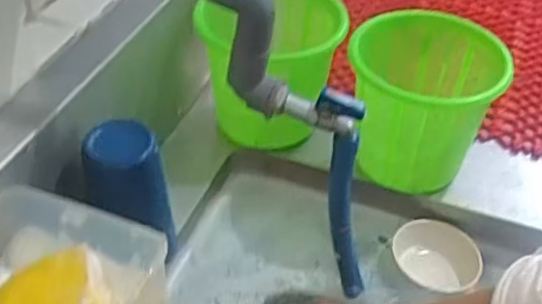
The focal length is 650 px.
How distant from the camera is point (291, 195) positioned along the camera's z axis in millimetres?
771

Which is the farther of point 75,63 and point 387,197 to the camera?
point 387,197

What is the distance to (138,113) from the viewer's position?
81.2cm

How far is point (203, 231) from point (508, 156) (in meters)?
0.373

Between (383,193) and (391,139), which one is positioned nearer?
(391,139)

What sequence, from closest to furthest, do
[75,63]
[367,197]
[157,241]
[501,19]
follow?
[157,241] → [75,63] → [367,197] → [501,19]

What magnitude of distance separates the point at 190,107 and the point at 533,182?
42.2 centimetres

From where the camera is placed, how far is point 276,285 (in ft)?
2.204

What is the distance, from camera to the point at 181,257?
2.245 feet

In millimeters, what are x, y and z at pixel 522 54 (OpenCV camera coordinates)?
(360, -139, 921)

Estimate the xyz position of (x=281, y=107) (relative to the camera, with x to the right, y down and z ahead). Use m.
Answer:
(0.008, -0.035, 0.510)

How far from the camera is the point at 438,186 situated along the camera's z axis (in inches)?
27.99

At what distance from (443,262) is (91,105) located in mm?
441

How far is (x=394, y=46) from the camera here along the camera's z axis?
2.337 ft

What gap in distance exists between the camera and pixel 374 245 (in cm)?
71.2

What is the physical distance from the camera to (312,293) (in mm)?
661

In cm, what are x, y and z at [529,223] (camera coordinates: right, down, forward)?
(27.2, 7.5, 67.7)

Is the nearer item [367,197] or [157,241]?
[157,241]

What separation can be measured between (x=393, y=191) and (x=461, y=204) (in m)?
0.077

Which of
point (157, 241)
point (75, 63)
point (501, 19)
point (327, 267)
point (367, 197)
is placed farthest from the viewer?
point (501, 19)

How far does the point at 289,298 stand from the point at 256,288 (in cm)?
3.7

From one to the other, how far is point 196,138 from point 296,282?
22.3 cm

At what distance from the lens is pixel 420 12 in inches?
27.83
